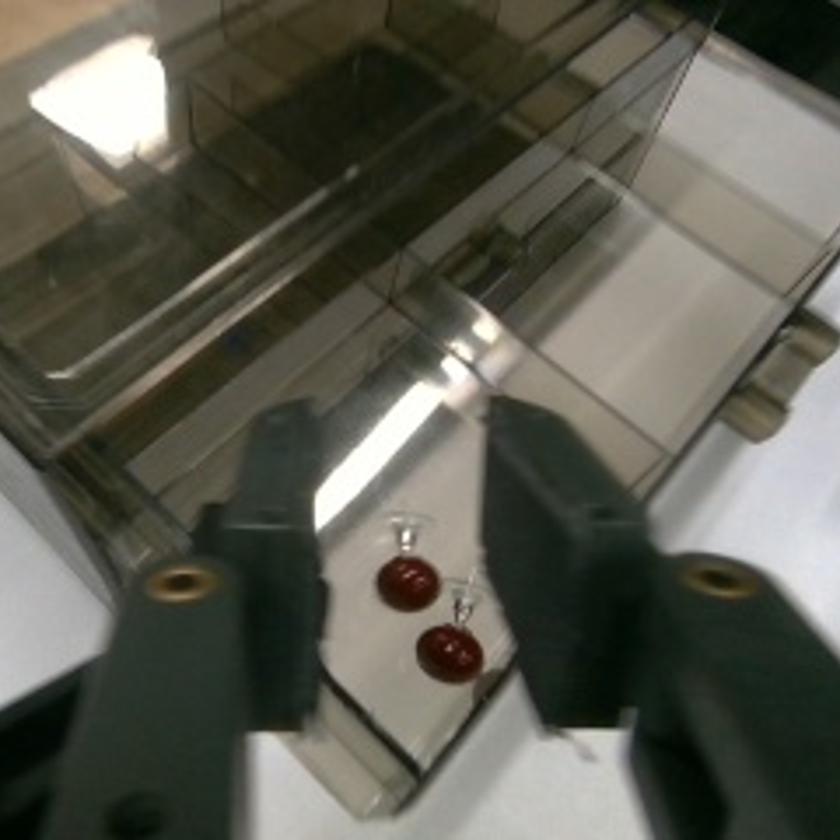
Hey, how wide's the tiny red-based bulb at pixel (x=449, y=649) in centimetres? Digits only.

1.0

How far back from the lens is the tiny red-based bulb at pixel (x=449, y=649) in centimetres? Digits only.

12.3

